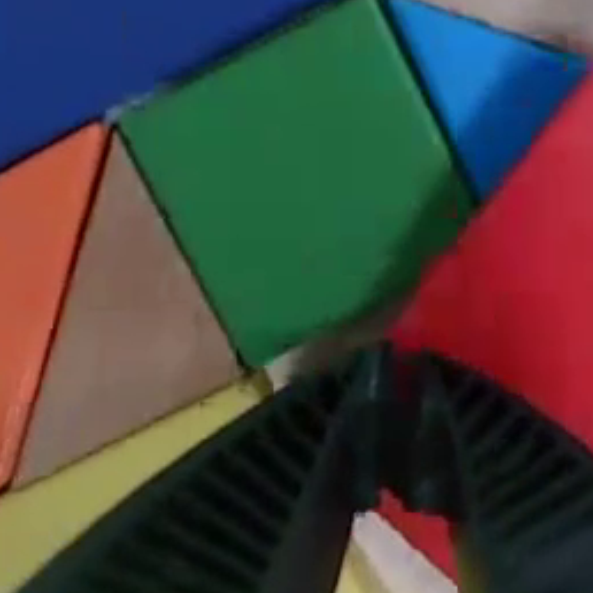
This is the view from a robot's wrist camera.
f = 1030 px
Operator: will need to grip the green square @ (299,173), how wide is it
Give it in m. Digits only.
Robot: 0.034
